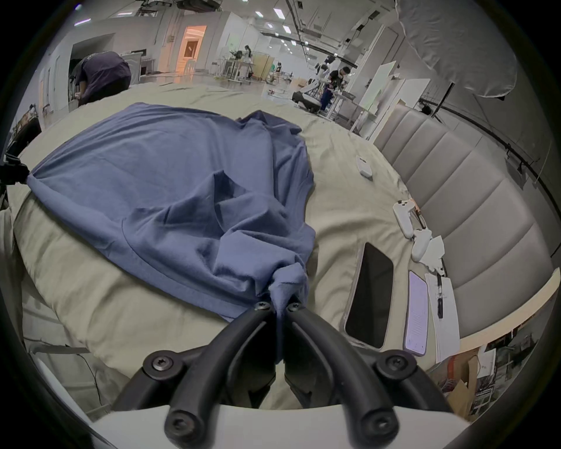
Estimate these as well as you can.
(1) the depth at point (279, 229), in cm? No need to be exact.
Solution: 20 cm
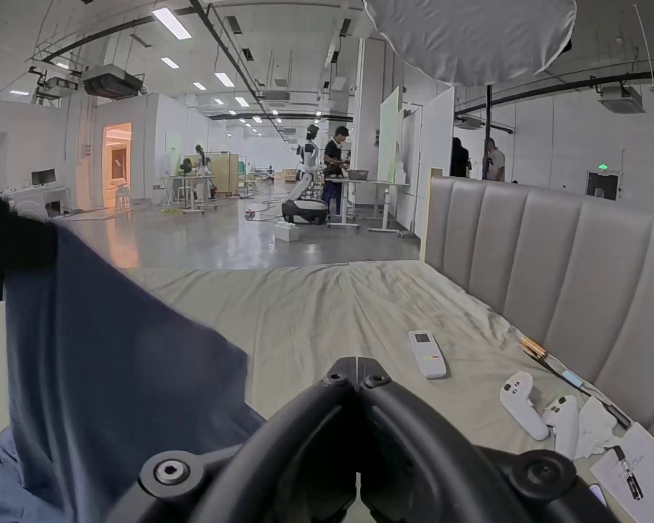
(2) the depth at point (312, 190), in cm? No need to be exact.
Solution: 450 cm
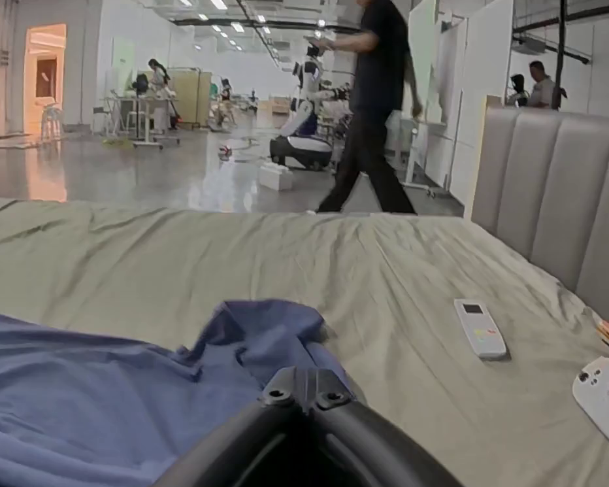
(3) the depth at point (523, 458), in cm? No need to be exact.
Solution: 29 cm
